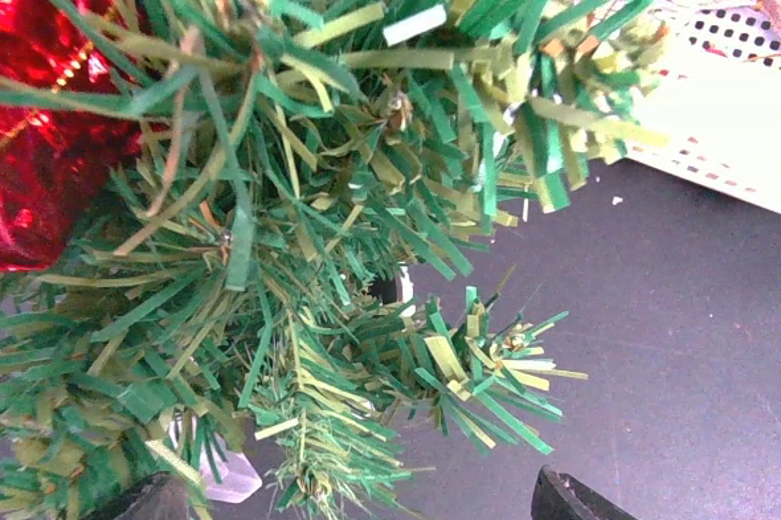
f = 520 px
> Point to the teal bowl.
No teal bowl visible.
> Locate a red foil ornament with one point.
(x=0, y=132)
